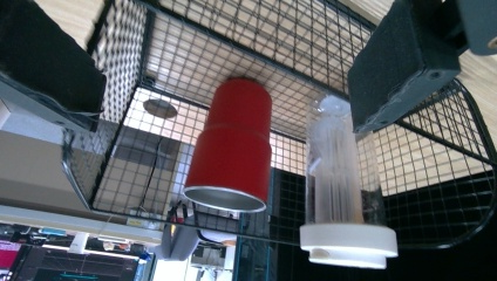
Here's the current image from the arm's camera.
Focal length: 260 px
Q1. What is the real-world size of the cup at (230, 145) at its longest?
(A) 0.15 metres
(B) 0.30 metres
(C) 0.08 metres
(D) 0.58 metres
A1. (A) 0.15 metres

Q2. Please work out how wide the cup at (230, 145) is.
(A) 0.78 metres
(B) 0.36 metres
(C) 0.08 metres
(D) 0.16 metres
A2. (C) 0.08 metres

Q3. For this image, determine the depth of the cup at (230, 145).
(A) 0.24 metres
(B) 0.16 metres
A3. (A) 0.24 metres

